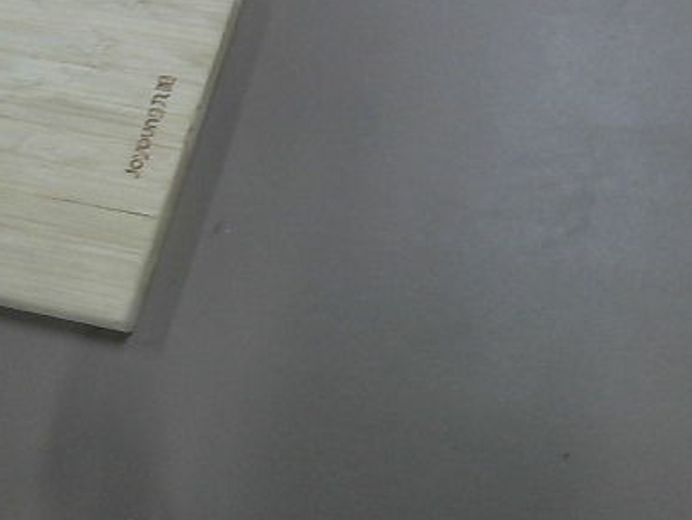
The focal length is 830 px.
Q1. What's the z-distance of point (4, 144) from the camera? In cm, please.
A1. The range from the camera to point (4, 144) is 49.4 centimeters.

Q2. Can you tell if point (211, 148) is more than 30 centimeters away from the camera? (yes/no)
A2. Yes

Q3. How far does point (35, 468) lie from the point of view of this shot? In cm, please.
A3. Point (35, 468) appears at a camera distance of 44.0 centimeters.

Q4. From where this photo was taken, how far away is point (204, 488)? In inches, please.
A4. In camera coordinates, point (204, 488) has a depth of 16.9 inches.

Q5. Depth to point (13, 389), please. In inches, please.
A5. Point (13, 389) appears at a camera distance of 17.9 inches.

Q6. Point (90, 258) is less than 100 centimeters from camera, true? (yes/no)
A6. Yes

